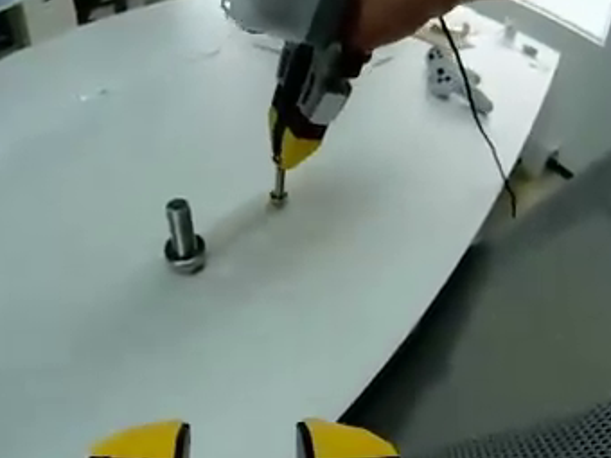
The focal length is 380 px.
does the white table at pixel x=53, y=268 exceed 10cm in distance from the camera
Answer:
yes
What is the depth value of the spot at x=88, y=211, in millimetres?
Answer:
357mm.
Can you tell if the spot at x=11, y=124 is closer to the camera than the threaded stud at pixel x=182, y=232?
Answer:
no
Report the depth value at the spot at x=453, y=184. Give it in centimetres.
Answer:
It's about 45.7cm away.
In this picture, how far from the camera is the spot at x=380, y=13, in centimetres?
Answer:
Its depth is about 22.7cm.
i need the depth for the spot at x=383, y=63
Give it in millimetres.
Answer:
The depth is 739mm.
